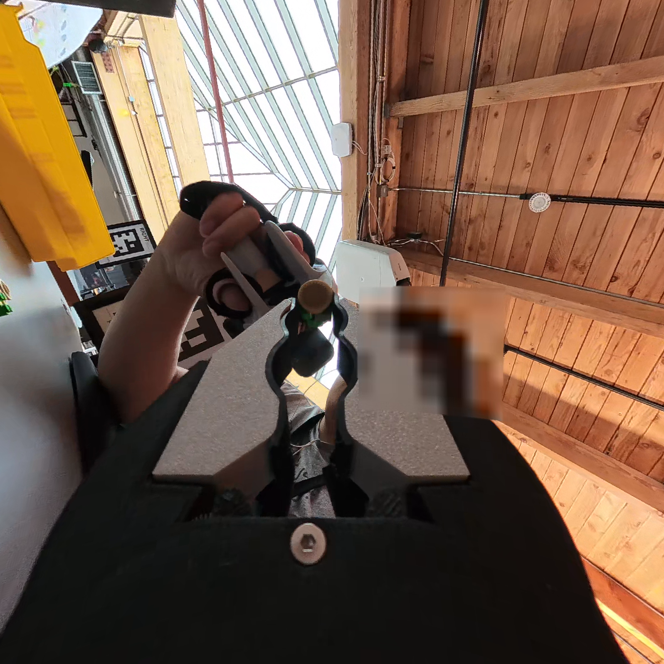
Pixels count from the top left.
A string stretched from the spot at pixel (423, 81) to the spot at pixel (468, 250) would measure 5 ft.
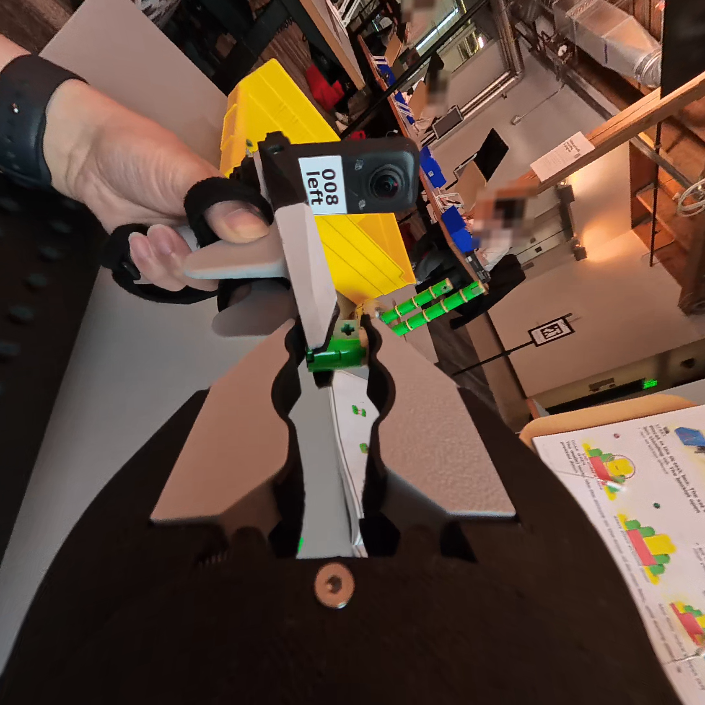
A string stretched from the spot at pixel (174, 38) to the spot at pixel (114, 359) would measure 7 ft.
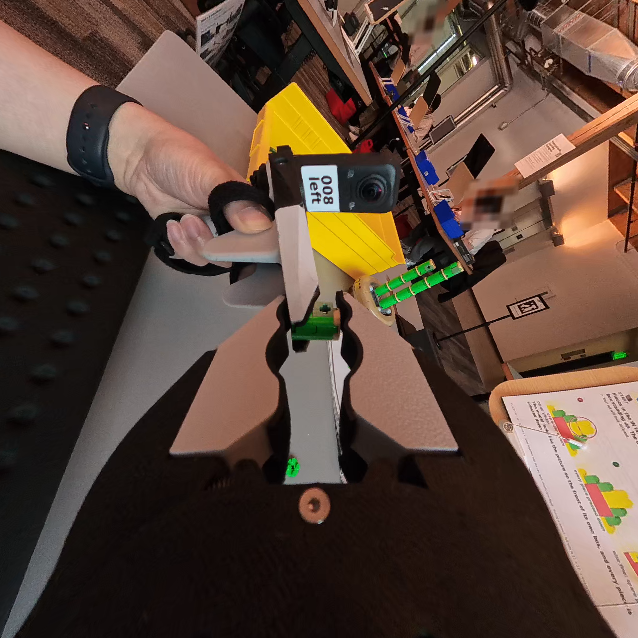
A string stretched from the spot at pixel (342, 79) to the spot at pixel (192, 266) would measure 5 ft.
